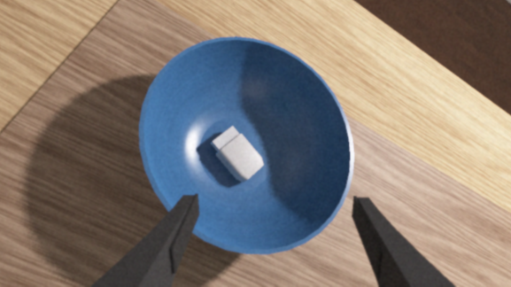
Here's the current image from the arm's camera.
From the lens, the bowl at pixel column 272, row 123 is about 30 centimeters away.
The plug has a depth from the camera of 27 centimeters.
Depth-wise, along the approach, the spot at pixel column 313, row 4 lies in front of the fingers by 29 centimeters.
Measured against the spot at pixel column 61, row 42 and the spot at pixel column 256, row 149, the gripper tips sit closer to the spot at pixel column 256, row 149.
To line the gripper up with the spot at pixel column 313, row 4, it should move 5 centimeters right and 10 centimeters up.
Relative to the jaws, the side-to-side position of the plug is 3 centimeters left.
